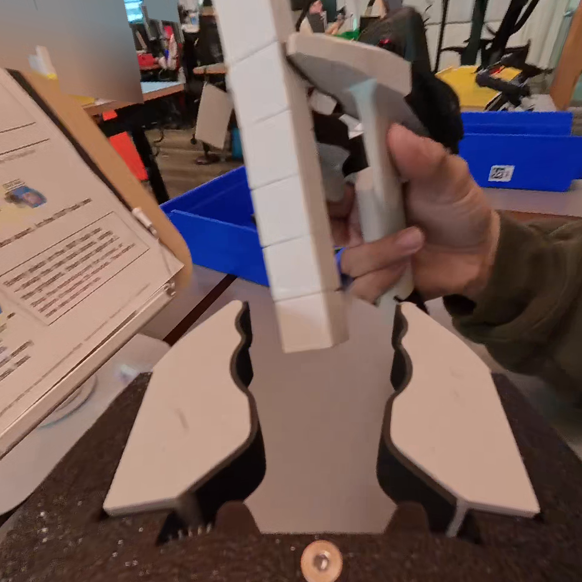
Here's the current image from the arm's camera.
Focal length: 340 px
The grey-brown floor at [184, 161] is less than 2 m from camera, true?
Options: Yes | No
Answer: No
Give me the direct distance from the grey-brown floor at [184, 161] to the surface at [190, 295].
Options: 5.134 m | 7.384 m | 10.620 m | 3.570 m
Answer: 3.570 m
Would the surface at [190, 295] be more than 0.82 m from the camera in this shot?
Options: No | Yes
Answer: No
How far off is the surface at [175, 282] from whoever took this picture?
Options: 0.594 m | 0.395 m | 0.893 m
Answer: 0.395 m
How far into the scene is the surface at [344, 383], counting from the camera?
Options: 0.366 m | 0.180 m
Answer: 0.366 m
Range to the surface at [194, 405]?
Options: 0.080 m | 0.226 m | 0.381 m | 0.134 m
Answer: 0.080 m
Please estimate how far the surface at [425, 121] lies from the surface at [550, 392].
Options: 0.318 m | 0.143 m | 0.213 m | 0.096 m
Answer: 0.318 m
